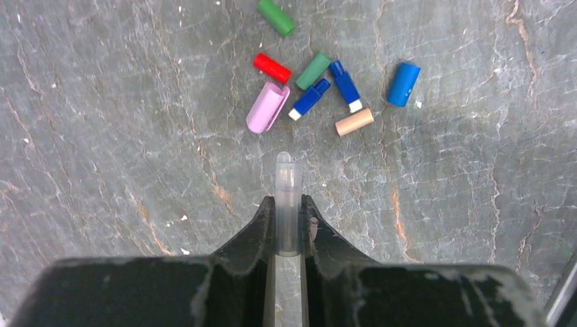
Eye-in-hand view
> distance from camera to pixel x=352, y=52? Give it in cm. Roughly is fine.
23
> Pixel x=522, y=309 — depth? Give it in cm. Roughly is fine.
3
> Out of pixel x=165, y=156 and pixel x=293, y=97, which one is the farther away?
pixel x=165, y=156
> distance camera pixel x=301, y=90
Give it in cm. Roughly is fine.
25
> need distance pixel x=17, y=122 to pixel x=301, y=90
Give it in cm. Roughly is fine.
30
